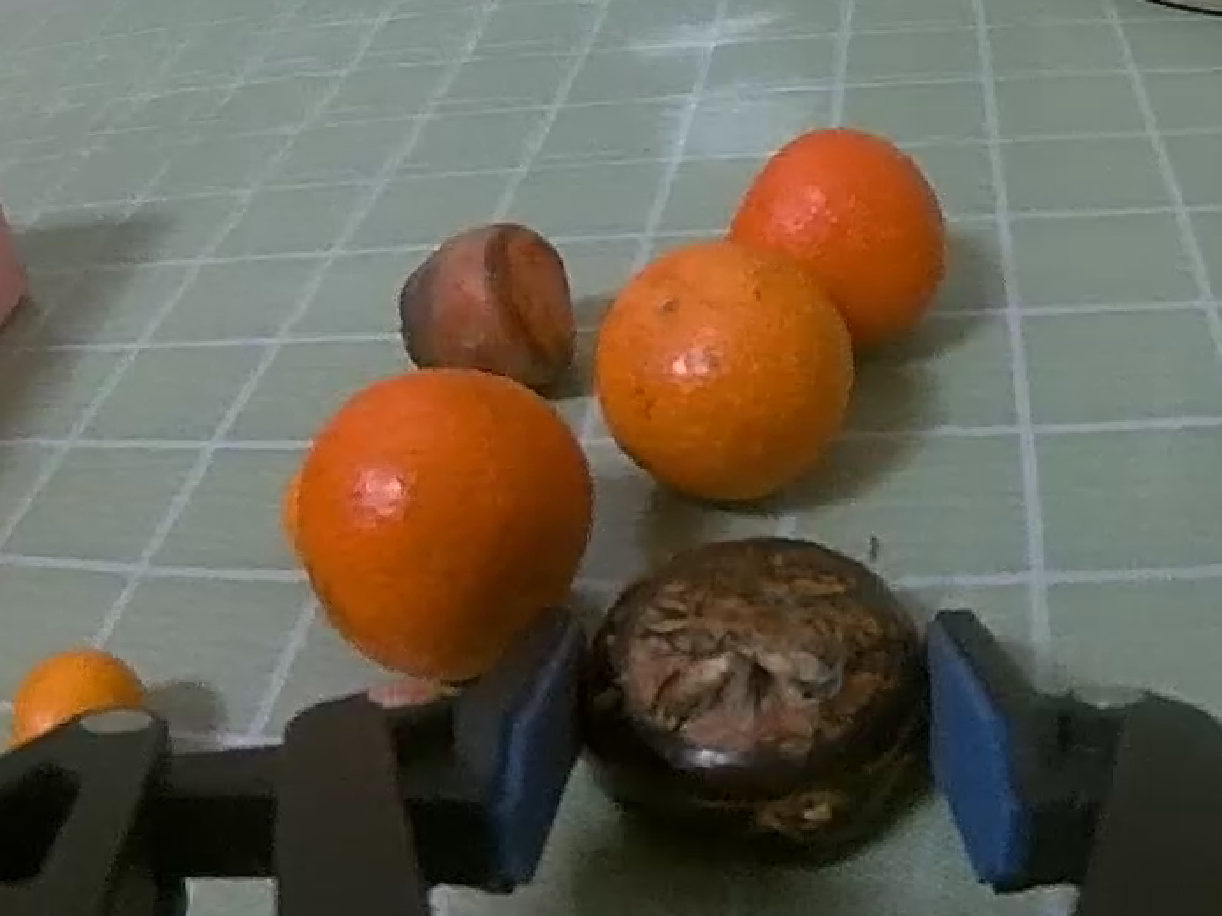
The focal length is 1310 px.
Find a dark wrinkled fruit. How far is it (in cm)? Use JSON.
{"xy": [753, 690], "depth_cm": 14.3}
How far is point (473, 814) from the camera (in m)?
0.093
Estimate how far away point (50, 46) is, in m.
0.464
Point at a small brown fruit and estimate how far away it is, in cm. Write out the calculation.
Position in the image: (489, 301)
Endpoints: (405, 283), (574, 316)
Size in the image = √((574 − 405)² + (316 − 283)²) = 172 px
Real size ≈ 3.0 cm
Depth = focal length × real size / size in the image = 1310 × 3.0 / 172 = 22.8 cm
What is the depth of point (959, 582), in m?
0.185
